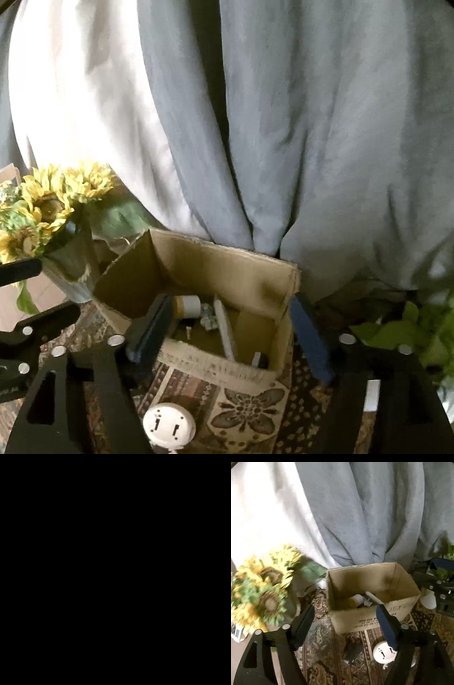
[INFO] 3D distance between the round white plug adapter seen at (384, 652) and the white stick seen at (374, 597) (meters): 0.185
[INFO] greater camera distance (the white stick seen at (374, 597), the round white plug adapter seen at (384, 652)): white stick
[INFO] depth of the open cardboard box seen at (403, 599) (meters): 0.200
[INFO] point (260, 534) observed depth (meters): 0.241
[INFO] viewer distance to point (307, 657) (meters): 0.230
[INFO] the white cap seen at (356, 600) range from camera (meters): 0.335
